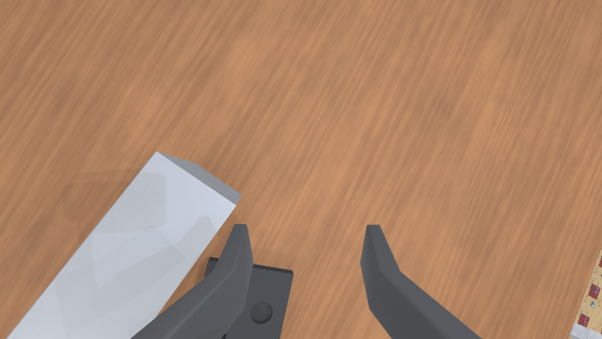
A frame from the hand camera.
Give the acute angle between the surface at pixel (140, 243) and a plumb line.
90°

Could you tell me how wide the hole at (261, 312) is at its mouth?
1.9 cm

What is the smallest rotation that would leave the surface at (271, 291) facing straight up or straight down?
0°

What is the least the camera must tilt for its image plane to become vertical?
79°

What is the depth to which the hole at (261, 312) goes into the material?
0.5 cm

